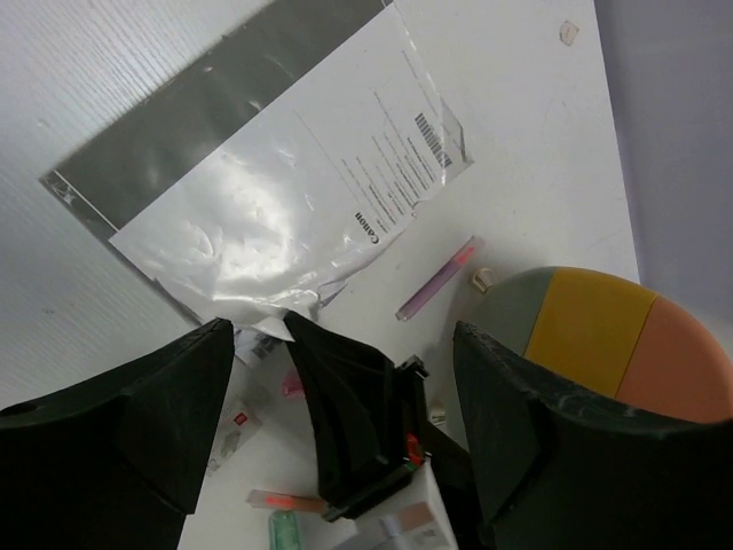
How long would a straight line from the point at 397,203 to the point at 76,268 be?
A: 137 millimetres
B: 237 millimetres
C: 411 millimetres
B
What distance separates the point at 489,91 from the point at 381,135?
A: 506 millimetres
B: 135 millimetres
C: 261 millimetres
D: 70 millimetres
B
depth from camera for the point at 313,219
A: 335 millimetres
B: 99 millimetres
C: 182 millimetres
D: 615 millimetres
A
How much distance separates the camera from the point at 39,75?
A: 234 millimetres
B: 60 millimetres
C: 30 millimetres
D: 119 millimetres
A
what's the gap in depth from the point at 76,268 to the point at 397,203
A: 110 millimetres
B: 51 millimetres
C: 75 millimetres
A
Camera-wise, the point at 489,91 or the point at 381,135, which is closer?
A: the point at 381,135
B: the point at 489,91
A
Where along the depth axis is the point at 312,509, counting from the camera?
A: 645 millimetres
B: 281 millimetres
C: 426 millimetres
C
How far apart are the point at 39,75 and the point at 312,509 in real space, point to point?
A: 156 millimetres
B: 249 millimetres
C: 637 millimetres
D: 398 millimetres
D
